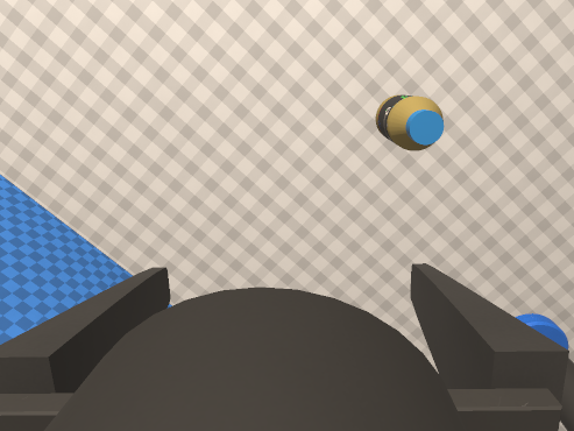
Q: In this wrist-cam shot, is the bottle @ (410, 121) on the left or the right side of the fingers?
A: right
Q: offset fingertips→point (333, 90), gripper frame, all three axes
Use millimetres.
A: 34 mm to the right / 84 mm up / 292 mm forward
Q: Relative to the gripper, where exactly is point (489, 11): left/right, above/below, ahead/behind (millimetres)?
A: 201 mm to the right / 167 mm up / 290 mm forward
